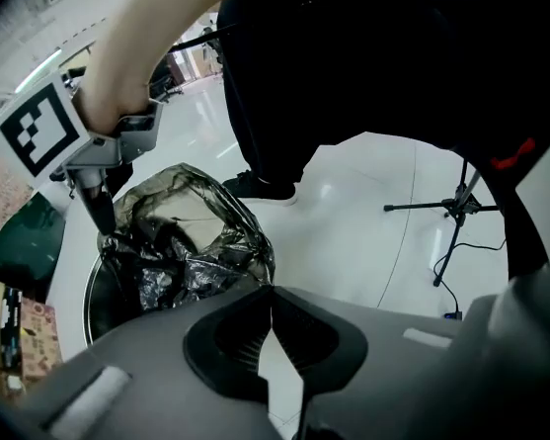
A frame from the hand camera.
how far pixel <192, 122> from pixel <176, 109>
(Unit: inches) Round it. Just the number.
42

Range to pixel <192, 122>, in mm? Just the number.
1099

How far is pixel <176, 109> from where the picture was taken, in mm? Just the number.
1582

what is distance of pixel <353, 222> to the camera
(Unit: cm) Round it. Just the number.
44

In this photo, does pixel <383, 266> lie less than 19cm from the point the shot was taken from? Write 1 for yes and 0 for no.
0

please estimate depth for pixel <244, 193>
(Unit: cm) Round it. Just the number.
49

